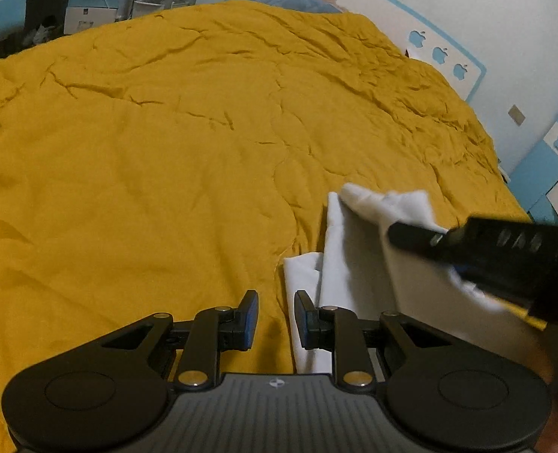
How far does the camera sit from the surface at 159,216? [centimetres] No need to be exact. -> It's 19 centimetres away.
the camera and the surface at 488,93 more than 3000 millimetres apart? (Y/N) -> N
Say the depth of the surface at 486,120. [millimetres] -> I'd say 1345 millimetres.
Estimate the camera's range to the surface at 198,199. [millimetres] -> Depth: 212 millimetres.
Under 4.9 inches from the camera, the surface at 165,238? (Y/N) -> N
